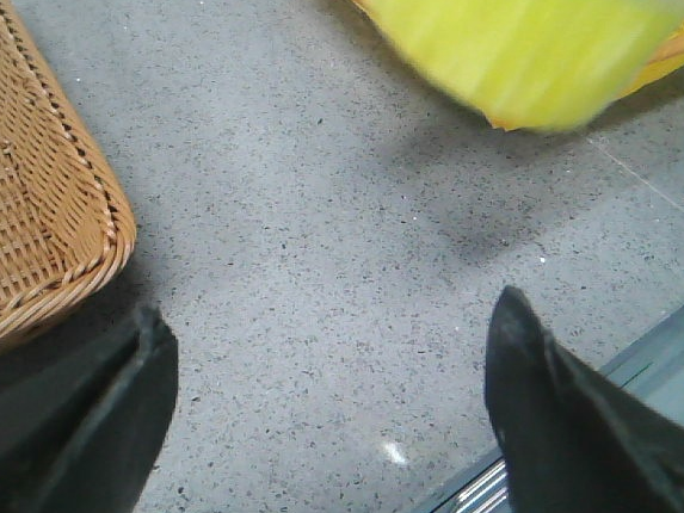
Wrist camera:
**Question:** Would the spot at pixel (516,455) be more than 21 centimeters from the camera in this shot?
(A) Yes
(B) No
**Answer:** (B)

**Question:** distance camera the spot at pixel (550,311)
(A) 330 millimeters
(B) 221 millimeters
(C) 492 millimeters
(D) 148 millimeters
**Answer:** (A)

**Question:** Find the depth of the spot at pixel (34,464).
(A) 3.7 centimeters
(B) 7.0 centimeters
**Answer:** (B)

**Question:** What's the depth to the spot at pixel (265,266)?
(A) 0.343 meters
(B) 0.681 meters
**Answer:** (A)

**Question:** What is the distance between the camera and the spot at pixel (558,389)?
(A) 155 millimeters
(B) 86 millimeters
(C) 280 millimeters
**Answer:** (B)

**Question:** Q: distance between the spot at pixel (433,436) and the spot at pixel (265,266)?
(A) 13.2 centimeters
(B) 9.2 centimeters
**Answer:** (A)

